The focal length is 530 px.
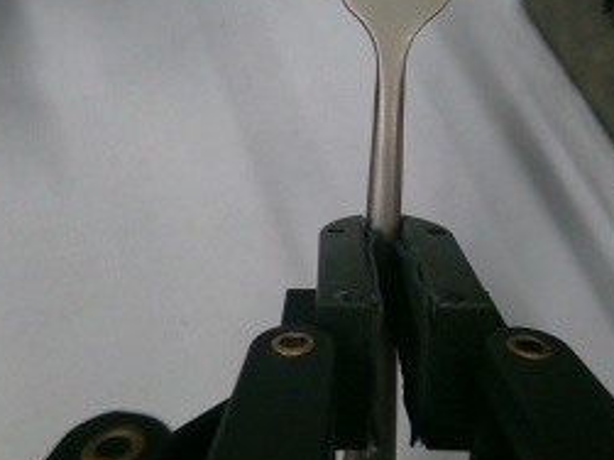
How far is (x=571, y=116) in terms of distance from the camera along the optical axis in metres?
0.17

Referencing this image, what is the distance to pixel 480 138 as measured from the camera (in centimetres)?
16.8

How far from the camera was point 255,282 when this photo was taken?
0.530 feet

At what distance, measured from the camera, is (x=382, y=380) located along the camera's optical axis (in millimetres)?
89

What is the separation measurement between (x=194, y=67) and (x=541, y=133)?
0.388 ft

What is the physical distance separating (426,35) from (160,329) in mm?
130

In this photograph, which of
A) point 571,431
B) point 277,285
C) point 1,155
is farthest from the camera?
point 1,155

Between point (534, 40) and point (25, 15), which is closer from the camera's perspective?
point (534, 40)

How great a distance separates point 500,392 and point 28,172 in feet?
0.55

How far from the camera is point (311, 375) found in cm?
6.2

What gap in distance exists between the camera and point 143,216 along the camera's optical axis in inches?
6.73

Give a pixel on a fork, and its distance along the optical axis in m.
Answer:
(392, 74), 0.086 m

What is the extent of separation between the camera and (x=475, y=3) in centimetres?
18.2

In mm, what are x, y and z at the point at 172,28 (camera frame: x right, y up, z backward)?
(-48, 72, -190)

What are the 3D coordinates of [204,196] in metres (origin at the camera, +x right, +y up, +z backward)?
(-0.033, 0.011, -0.171)

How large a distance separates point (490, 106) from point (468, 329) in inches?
4.76

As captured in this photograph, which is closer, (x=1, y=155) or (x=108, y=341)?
(x=108, y=341)

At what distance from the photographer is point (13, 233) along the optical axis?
173mm
